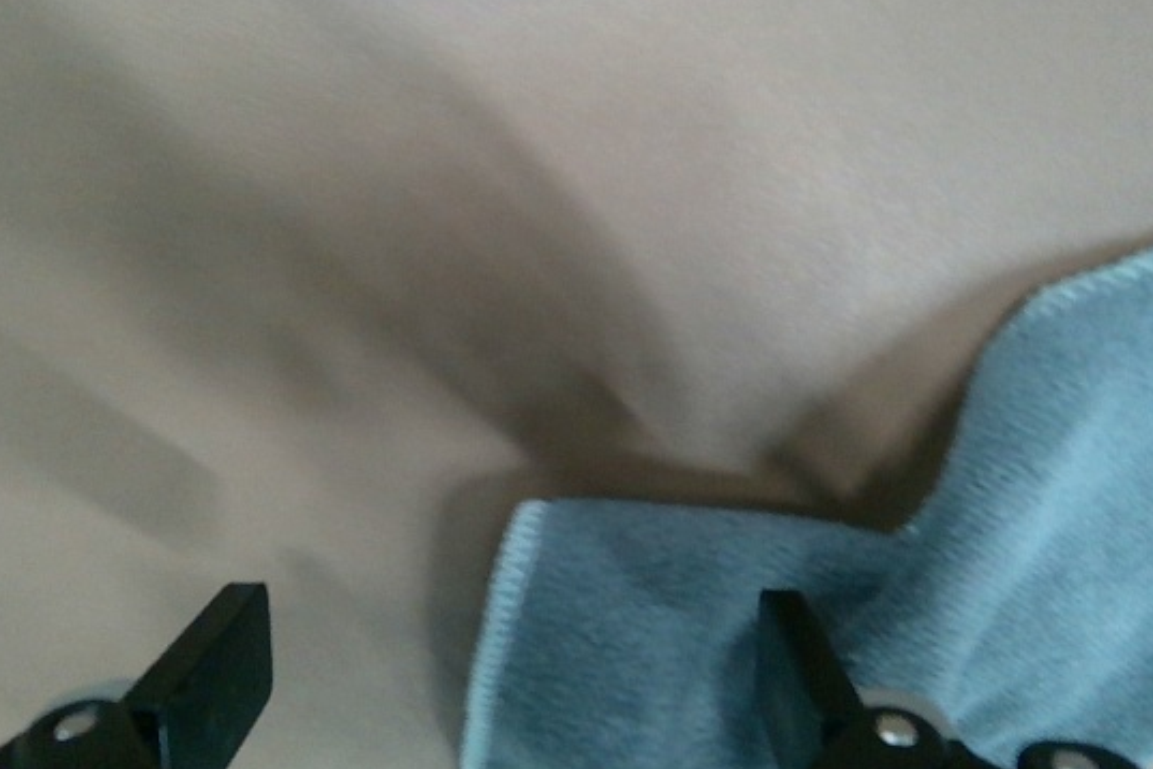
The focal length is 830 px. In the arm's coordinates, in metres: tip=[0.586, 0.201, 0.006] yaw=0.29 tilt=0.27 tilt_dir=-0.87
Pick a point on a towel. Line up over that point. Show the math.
Towel: at (1066, 593)
Spot straight below the gripper: (521, 604)
Offset right in the image ≈ 0.115 m
Offset up in the image ≈ -0.008 m
Image right, in the arm's axes = (cos(yaw), sin(yaw)) = (cos(0.29), sin(0.29)) = (0.958, 0.286)
Image up, in the arm's axes = (-sin(yaw), cos(yaw)) = (-0.286, 0.958)
Move = offset right × image right + offset up × image up = 0.115 × (0.958, 0.286) + (-0.008) × (-0.286, 0.958) = (0.112, 0.025) m
Goal = tip + move = (0.586, 0.201) + (0.112, 0.025) = (0.698, 0.226) m
Distance to move = √(0.112² + 0.025²) = 0.115 m
Lined up before the move (within 0.02 m)? 0.115 ≥ 0.02, so no
